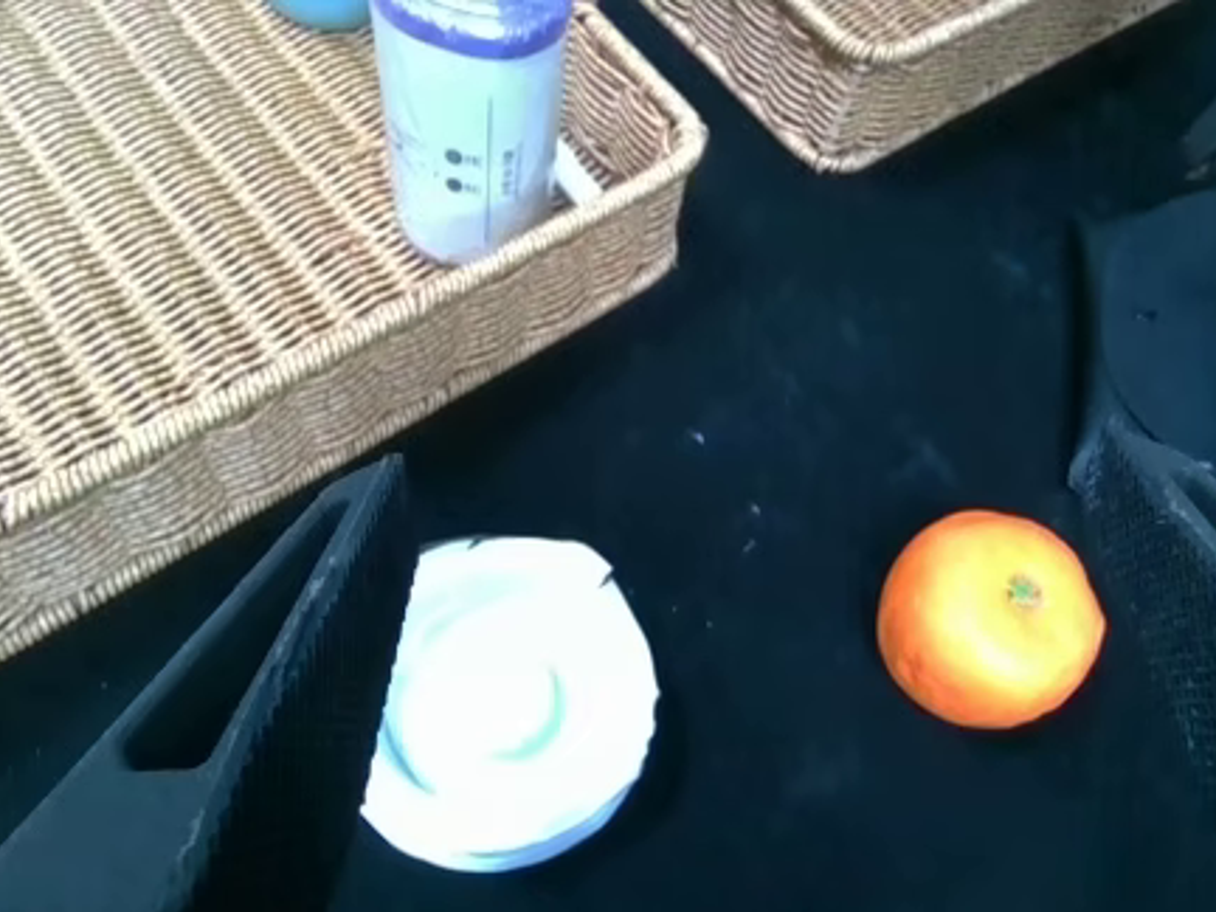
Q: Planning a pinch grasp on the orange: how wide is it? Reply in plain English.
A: I'd put it at 2.8 in.
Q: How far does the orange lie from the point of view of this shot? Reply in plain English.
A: About 11.6 in from the camera.
